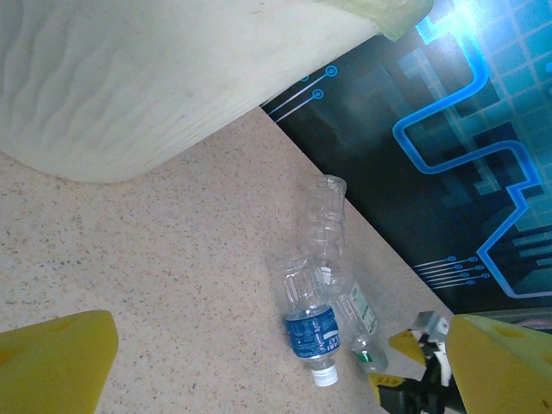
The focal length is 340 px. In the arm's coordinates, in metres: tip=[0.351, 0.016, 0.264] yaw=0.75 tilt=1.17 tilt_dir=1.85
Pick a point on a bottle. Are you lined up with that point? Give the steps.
Bottle: pixel (311, 325)
Going straight down, the gripper lands at: (34, 359)
Error right in the image ≈ 0.261 m
Error up in the image ≈ 0.051 m
Image right, in the arm's axes = (cos(yaw), sin(yaw)) = (cos(0.75), sin(0.75)) = (0.732, 0.682)
Image up, in the arm's axes = (-sin(yaw), cos(yaw)) = (-0.682, 0.732)
Move = error right × image right + error up × image up = 0.261 × (0.732, 0.682) + 0.051 × (-0.682, 0.732) = (0.156, 0.215) m
New position = tip + move = (0.351, 0.016) + (0.156, 0.215) = (0.507, 0.231) m
Distance to move = √(0.156² + 0.215²) = 0.266 m
Lined up (within 0.02 m)? 0.266 ≥ 0.02, so no
